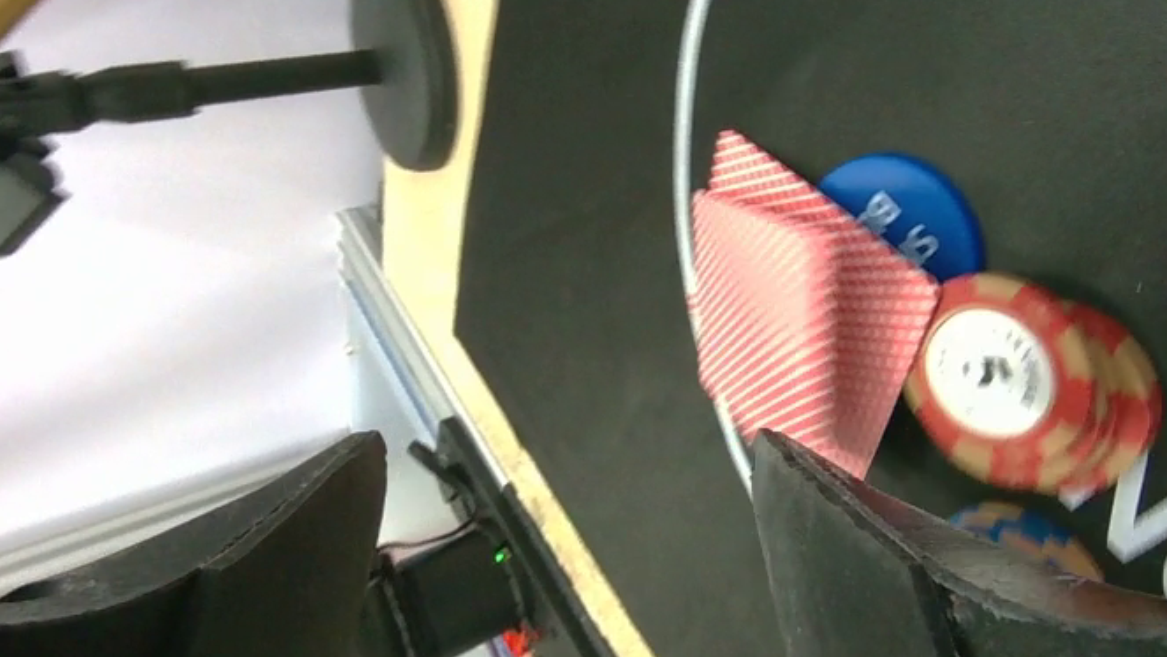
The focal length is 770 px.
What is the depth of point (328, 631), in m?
0.115
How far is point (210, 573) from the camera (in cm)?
7.9
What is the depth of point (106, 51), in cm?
41.1
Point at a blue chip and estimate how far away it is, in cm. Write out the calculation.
Location: (900, 198)
Opposite edges: (851, 161), (984, 261)
Apparent size = sqrt((984 - 851)^2 + (261 - 161)^2) = 166 px
True size: about 3.8 cm
Distance from the camera = focal length * true size / apparent size = 770 * 3.8 / 166 = 17.6 cm
